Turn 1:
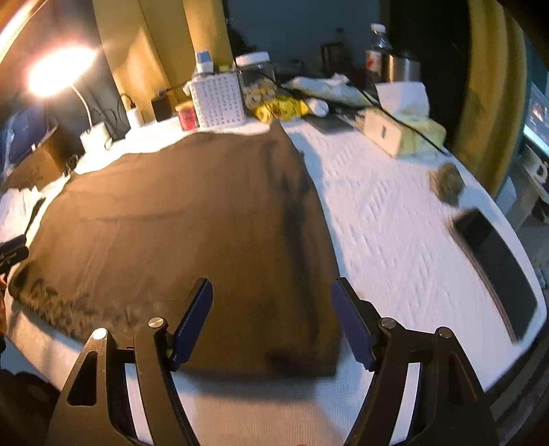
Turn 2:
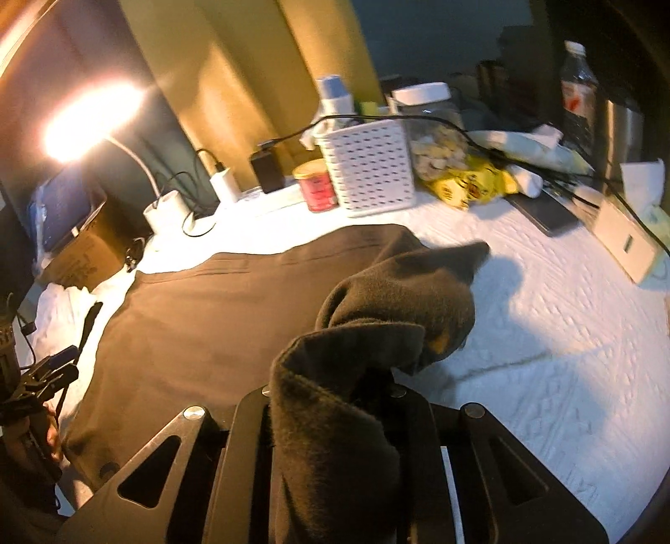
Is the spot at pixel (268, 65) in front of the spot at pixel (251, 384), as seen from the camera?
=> No
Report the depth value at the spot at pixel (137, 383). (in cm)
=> 21
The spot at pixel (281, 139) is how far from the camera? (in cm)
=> 35
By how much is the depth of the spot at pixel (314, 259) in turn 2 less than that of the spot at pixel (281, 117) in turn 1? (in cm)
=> 10
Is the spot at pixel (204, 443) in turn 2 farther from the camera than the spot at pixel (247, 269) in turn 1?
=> No
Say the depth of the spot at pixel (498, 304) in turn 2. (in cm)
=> 18
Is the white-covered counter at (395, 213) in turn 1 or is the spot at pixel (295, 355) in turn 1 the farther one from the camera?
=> white-covered counter at (395, 213) in turn 1
